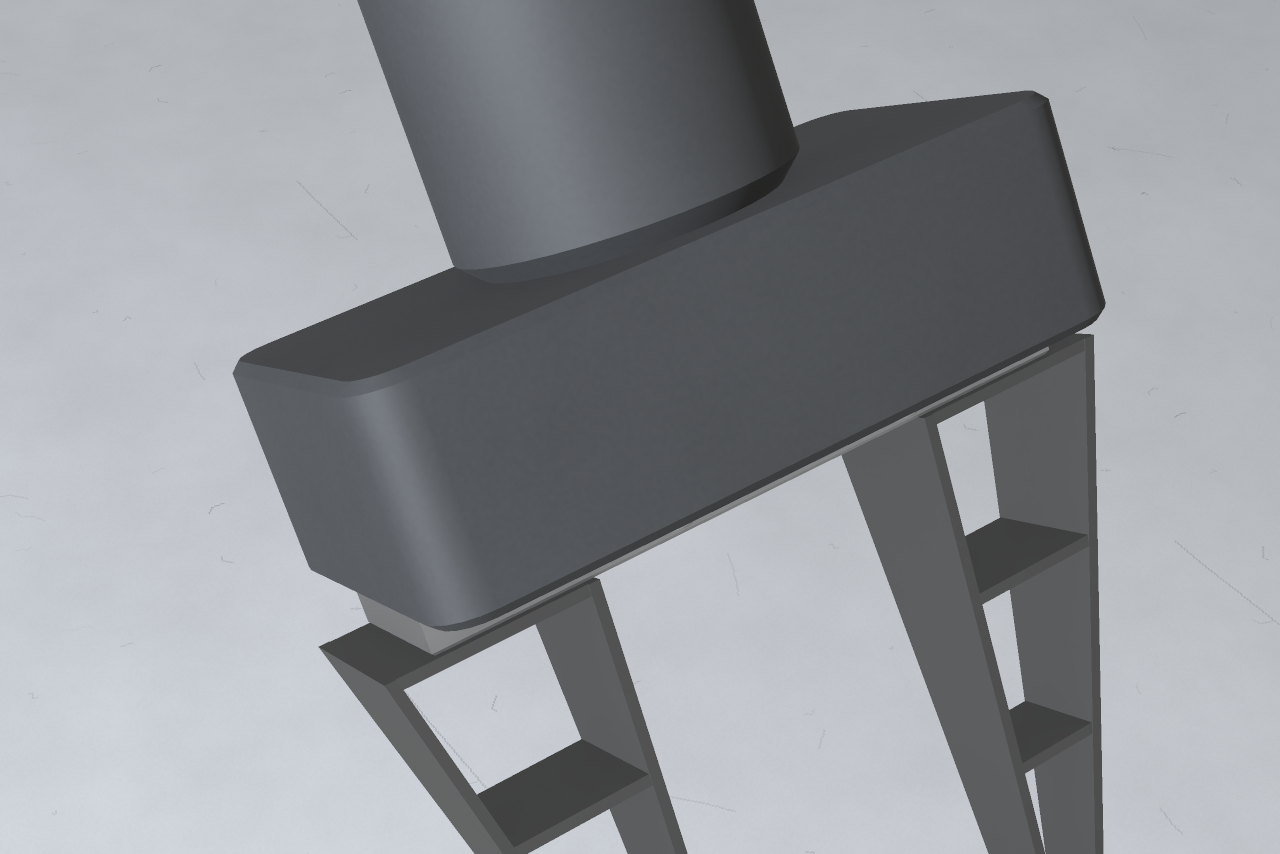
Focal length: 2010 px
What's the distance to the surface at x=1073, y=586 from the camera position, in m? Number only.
0.287

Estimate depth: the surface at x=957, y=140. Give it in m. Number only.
0.246

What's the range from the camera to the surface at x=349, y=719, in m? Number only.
0.579

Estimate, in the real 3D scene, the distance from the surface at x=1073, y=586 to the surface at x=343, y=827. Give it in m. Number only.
0.315

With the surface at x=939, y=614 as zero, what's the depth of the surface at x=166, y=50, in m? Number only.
0.528

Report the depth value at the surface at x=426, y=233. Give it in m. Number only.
0.732

